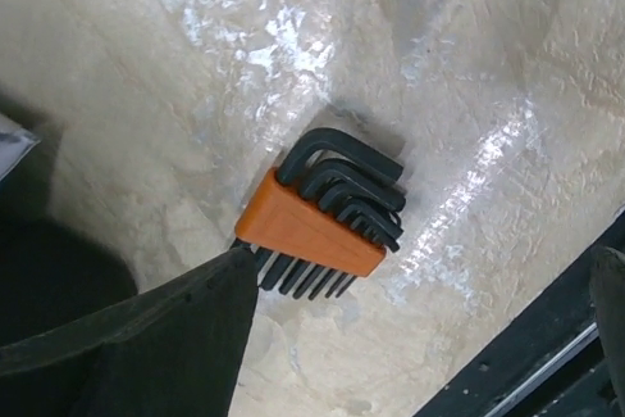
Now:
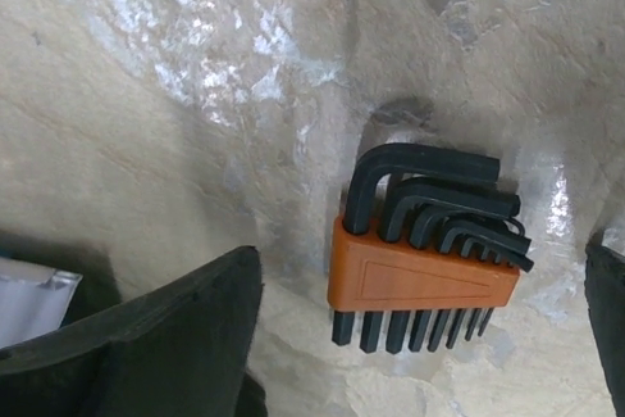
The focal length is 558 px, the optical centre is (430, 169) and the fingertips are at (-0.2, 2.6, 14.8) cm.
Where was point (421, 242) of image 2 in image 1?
[326, 207]
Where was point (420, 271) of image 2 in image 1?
[316, 228]
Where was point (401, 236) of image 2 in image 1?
[313, 198]
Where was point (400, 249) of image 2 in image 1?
[309, 207]
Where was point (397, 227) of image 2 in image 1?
[313, 190]
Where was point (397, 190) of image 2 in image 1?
[325, 163]
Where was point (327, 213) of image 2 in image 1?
[262, 162]
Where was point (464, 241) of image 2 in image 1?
[356, 217]
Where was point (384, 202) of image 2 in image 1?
[310, 168]
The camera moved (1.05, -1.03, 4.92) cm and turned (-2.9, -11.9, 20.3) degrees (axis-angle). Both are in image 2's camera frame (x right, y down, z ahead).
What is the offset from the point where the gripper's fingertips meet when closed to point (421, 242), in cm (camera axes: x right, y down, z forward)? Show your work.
Same point in image 1: (326, 207)
Lens distortion: small
Without the rotation = (326, 207) rotated by (2.9, 11.9, -20.3) degrees = (455, 192)
Shift in y = 192 - 242 = -50 px
Pixels from centre = 192 - 169 = 23 px
Depth = (focal length * move down - pixels from centre * move ahead) / shift = (558 * (-1.03) - 23 * 4.92) / (-50) = (-574.74 - 113.16) / (-50) = -687.9 / (-50) = 13.8 cm
Right of the camera = (x - centre x) * depth / focal length = (421 - 430) * 13.8 / 558 = -0.2 cm
Down from the camera = (y - centre y) * depth / focal length = (242 - 169) * 13.8 / 558 = 1.8 cm
From the fingertips = (right, down, depth) - fingertips = (-0.2, 1.8, 13.8) - (-0.2, 2.6, 14.8) = (0.0, -0.8, -1.0) cm
Is that point where the fingertips would close? maybe
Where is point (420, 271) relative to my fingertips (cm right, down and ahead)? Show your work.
Same point in image 1: (316, 228)
Lens distortion: small
Without the rotation = (316, 228) rotated by (2.9, 11.9, -20.3) degrees = (453, 214)
Shift in y = 214 - 271 = -57 px
Pixels from centre = 214 - 169 = 45 px
Depth = (focal length * move down - pixels from centre * move ahead) / shift = (558 * (-1.03) - 45 * 4.92) / (-57) = (-574.74 - 221.4) / (-57) = -796.14 / (-57) = 14.0 cm
Right of the camera = (x - centre x) * depth / focal length = (420 - 430) * 14.0 / 558 = -0.3 cm
Down from the camera = (y - centre y) * depth / focal length = (271 - 169) * 14.0 / 558 = 2.6 cm
From the fingertips = (right, down, depth) - fingertips = (-0.3, 2.6, 14.0) - (-0.2, 2.6, 14.8) = (-0.1, 0.0, -0.8) cm
Is that point where the fingertips would close? yes
